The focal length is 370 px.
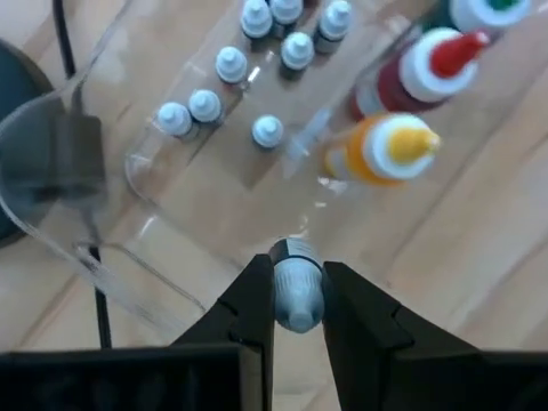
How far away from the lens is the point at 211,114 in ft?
0.712

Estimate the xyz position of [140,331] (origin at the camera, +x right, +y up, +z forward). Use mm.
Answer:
(-97, -92, 266)

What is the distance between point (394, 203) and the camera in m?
0.267

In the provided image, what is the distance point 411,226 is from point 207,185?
0.149 metres

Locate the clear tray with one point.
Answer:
(49,126)

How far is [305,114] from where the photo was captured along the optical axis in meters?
0.260

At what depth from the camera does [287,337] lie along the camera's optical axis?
0.889 feet

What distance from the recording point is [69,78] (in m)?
0.250

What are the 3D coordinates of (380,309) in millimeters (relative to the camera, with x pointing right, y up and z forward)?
(21, -20, 72)

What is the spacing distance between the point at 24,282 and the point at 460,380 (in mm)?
298

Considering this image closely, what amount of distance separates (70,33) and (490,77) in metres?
0.294

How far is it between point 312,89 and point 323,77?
0.038ft

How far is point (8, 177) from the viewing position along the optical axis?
9.14 inches

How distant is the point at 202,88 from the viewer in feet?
0.836

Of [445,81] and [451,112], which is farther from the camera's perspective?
[451,112]

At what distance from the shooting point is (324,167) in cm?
26.3

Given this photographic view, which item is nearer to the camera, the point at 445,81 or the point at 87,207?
the point at 445,81
